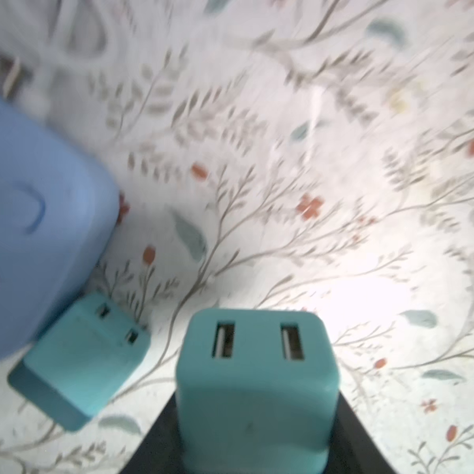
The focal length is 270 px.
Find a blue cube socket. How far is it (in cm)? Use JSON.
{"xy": [83, 359], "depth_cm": 11.8}
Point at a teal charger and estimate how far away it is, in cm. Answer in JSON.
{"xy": [256, 366], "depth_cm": 6.4}
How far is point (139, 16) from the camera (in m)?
0.130
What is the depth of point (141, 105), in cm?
13.4
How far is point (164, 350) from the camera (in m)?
0.148
